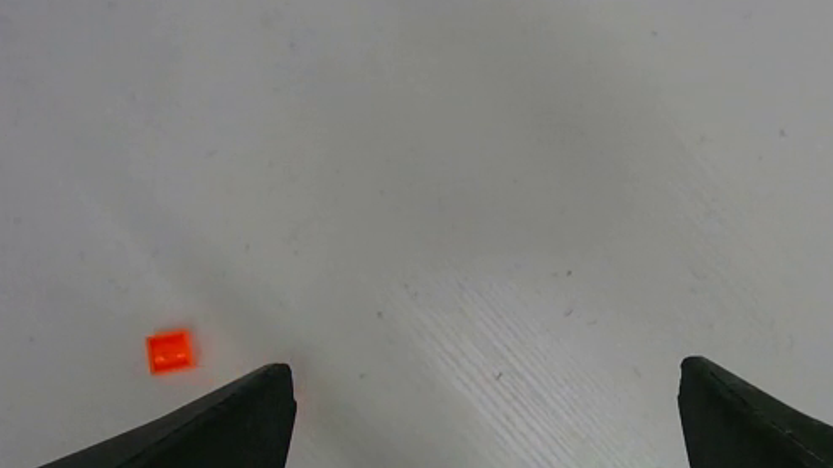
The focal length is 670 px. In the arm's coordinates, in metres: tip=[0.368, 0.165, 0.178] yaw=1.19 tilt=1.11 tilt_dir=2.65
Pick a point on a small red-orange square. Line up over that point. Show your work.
Small red-orange square: pixel (171, 351)
Spot straight below the gripper: (425, 408)
Gap right in the image ~ -0.105 m
Gap up in the image ~ 0.023 m
Image right, in the arm's axes = (cos(yaw), sin(yaw)) = (cos(1.19), sin(1.19)) = (0.372, 0.928)
Image up, in the arm's axes = (-sin(yaw), cos(yaw)) = (-0.928, 0.372)
Move = gap right * image right + gap up * image up = -0.105 * (0.372, 0.928) + 0.023 * (-0.928, 0.372) = (-0.060, -0.089) m
Goal = tip + move = (0.368, 0.165) + (-0.060, -0.089) = (0.308, 0.076) m
Distance to move = sqrt((-0.060)**2 + (-0.089)**2) = 0.107 m
Lined up already (within 0.02 m)? 0.107 >= 0.02, so no
